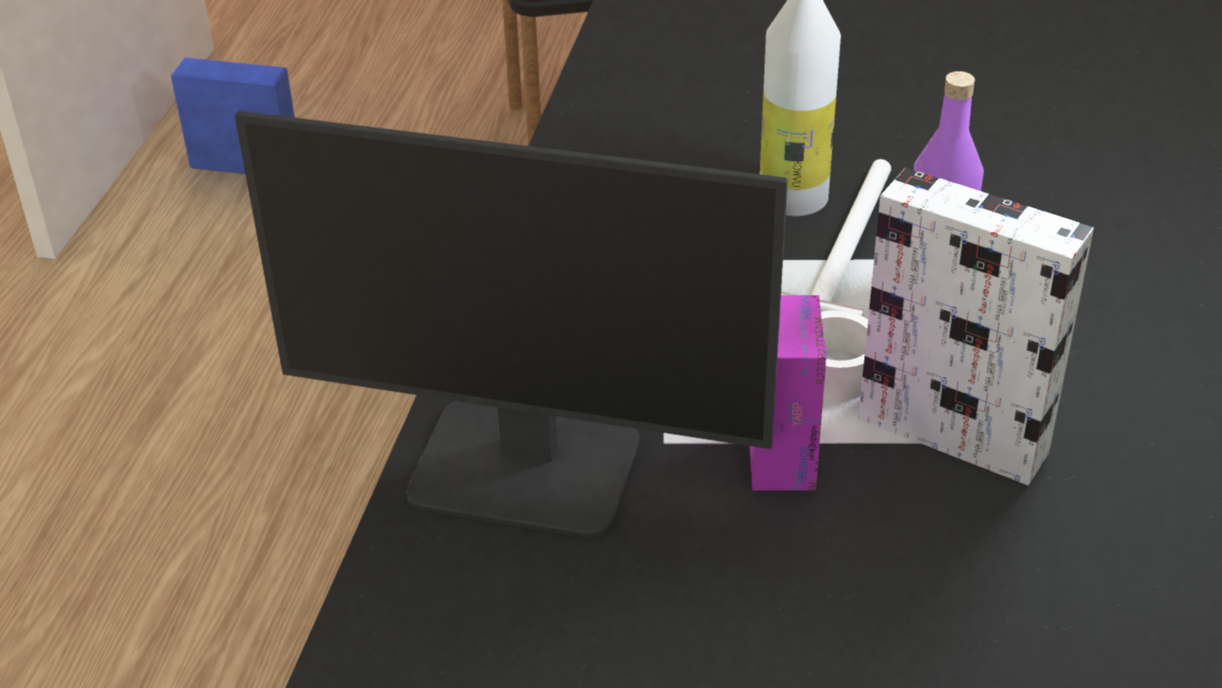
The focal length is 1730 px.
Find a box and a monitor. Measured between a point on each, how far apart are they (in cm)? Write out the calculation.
Box: at (795, 400), depth ≈ 171.3 cm
Monitor: at (522, 303), depth ≈ 167.5 cm
Offset in the image plane ≈ 28.5 cm
Depth offset = 171.3 − 167.5 = 3.8 cm
Distance = √(offset in the image plane² + depth offset²) = √(28.5² + 3.8²) = 28.8 cm
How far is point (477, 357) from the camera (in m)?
1.736
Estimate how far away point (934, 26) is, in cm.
252.1
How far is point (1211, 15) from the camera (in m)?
2.532
